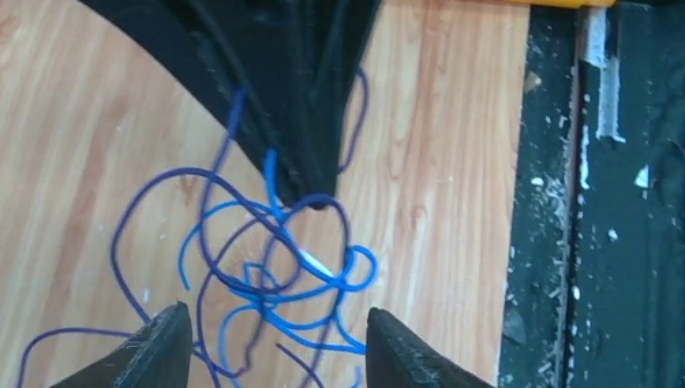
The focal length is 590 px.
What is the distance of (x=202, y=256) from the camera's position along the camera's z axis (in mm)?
353

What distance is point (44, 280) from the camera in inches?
13.53

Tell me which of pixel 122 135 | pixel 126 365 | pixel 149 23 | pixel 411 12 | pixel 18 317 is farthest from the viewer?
pixel 411 12

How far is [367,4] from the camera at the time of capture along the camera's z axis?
0.164 meters

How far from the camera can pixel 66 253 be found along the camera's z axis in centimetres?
35.1

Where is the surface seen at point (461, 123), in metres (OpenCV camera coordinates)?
(0.076, -0.044, 0.396)

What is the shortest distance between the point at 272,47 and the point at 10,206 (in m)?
0.311

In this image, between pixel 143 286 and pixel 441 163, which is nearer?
pixel 143 286

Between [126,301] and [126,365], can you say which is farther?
[126,301]

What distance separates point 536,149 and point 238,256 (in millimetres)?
203

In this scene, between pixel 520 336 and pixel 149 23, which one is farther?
pixel 520 336

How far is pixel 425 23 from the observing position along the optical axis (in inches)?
16.62

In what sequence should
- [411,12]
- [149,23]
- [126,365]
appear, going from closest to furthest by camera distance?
[126,365] < [149,23] < [411,12]

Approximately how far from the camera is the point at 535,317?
356 millimetres

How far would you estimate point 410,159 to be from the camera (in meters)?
0.385

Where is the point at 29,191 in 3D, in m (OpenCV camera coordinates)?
(-0.203, -0.002, 0.364)

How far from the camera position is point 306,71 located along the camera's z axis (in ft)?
0.458

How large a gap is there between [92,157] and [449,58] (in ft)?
0.807

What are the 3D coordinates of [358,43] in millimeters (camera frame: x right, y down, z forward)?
(4, -41, 167)

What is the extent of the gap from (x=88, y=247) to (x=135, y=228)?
1.26 inches

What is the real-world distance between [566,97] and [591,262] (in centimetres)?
11.4

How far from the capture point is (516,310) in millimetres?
357
